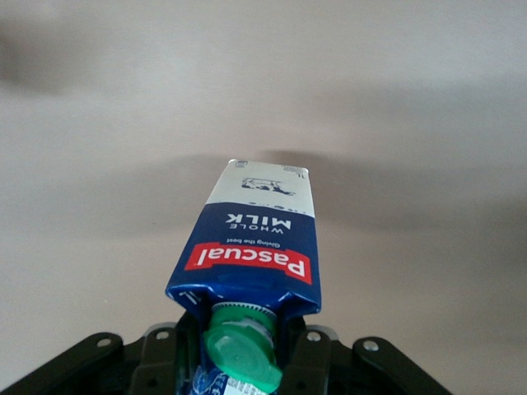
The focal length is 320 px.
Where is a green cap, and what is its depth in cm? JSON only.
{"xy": [239, 336], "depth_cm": 12.6}
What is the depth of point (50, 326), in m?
0.48
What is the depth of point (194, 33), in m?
0.34
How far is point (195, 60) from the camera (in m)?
0.35
